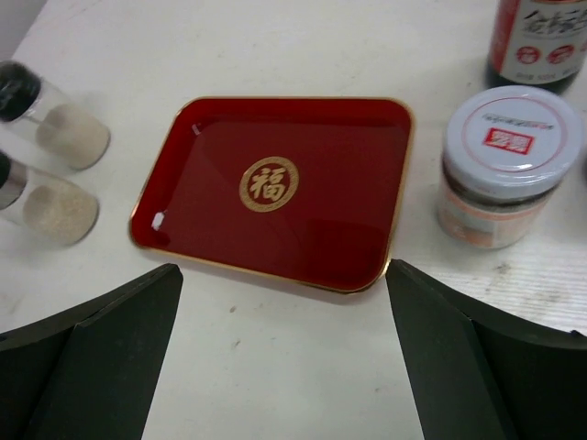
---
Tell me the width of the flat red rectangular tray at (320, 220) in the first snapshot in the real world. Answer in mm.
162
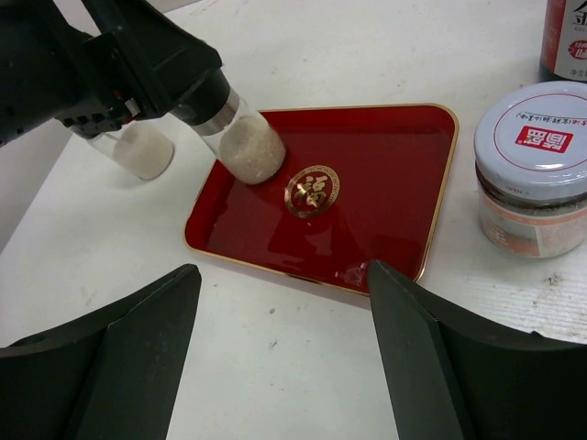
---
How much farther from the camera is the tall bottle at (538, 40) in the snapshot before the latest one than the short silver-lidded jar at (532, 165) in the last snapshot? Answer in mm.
64
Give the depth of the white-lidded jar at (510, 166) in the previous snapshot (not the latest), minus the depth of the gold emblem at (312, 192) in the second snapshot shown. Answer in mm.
-162
